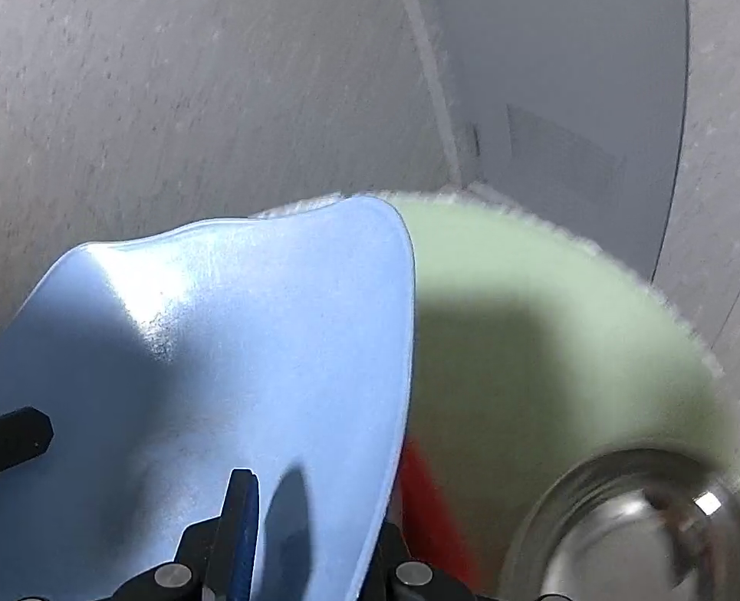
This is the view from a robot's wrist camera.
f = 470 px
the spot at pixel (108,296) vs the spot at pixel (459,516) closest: spot at pixel (108,296)
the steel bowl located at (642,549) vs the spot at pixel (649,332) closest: steel bowl located at (642,549)
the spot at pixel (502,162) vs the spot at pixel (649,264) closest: spot at pixel (649,264)
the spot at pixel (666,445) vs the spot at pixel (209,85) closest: spot at pixel (666,445)
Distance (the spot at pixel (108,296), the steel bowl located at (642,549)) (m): 0.247
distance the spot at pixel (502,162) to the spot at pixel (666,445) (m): 1.566
